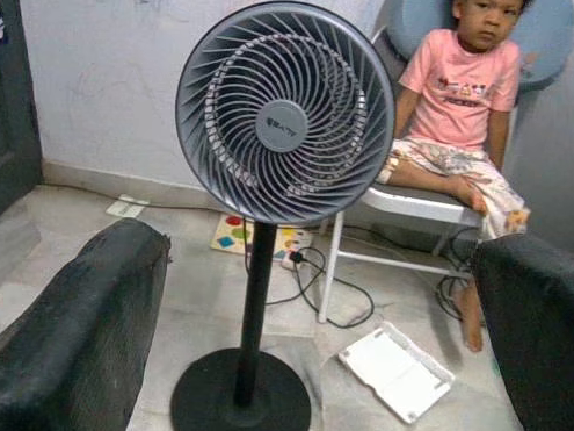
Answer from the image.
Please report the distance between the lens and the seated child at column 466, row 103. Reply in plain English.
Answer:
From where the picture was taken, the seated child at column 466, row 103 is about 44.4 inches away.
How far apart, point to point, are the spot at column 34, row 124 and the seated child at column 466, row 103? Reply in plain English.
Answer:
The vector from the spot at column 34, row 124 to the seated child at column 466, row 103 has a length of 48.4 inches.
how far away is the spot at column 183, row 364 from the camera in this shot
Reply in plain English.
Answer:
The spot at column 183, row 364 is at a depth of 41.1 inches.
Which of these two is further from the camera: the spot at column 9, row 271, the spot at column 511, row 221? Reply in plain English.
Answer:
Given the spot at column 9, row 271 and the spot at column 511, row 221, the farther one from the lens is the spot at column 9, row 271.
How far into the scene is the spot at column 413, row 376, counting from the camera? Reply in plain English.
Answer:
In this image, the depth of the spot at column 413, row 376 is roughly 42.9 inches.
Would the spot at column 34, row 124 be farther from the viewpoint than the spot at column 302, row 6? Answer yes or no.
Answer:
yes
What's the distance to the spot at column 355, row 311 from the camera position? Reply in plain English.
Answer:
The picture puts the spot at column 355, row 311 at a depth of 49.7 inches.
